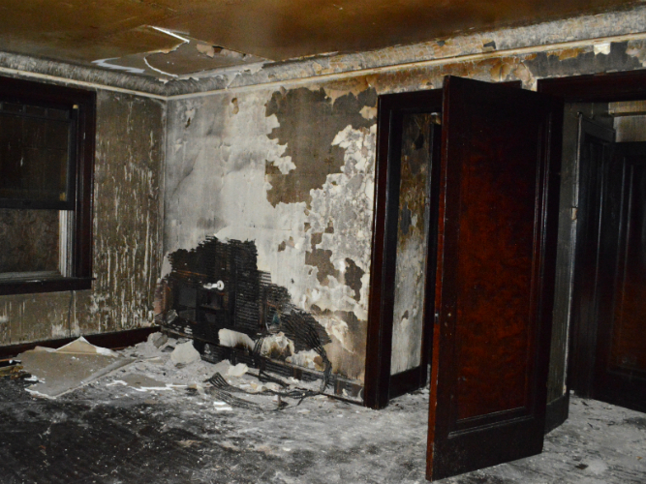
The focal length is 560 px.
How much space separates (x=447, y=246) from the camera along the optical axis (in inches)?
114

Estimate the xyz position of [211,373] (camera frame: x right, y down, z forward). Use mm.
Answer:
(-925, 1090, 4599)

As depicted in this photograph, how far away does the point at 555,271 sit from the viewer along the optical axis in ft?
11.0

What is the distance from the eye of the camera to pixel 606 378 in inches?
173

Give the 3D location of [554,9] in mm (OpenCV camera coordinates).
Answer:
(1191, -1199, 2886)

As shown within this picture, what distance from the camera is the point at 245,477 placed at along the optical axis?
2.83m

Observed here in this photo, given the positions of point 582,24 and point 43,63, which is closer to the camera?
point 582,24

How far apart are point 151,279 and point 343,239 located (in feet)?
7.74

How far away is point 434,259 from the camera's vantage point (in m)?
4.57

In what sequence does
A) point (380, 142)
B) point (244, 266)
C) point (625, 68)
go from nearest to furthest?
point (625, 68) → point (380, 142) → point (244, 266)

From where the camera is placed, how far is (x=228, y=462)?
2.99 meters

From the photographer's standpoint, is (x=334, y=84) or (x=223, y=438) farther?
(x=334, y=84)

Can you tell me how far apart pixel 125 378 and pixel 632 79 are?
3.98m

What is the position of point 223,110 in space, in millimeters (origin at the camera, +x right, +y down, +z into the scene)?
(-903, -1188, 5014)

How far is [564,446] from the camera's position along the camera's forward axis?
344cm

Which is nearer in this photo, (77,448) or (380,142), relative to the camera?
(77,448)

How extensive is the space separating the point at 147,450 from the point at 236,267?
2.04 metres

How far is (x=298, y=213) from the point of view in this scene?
14.5 ft

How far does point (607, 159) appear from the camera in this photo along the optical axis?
14.4ft

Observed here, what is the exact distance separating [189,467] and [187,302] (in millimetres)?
2547

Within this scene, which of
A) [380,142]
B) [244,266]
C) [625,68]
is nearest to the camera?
[625,68]

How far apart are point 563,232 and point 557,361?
0.86 metres

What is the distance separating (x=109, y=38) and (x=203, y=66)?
36.3 inches
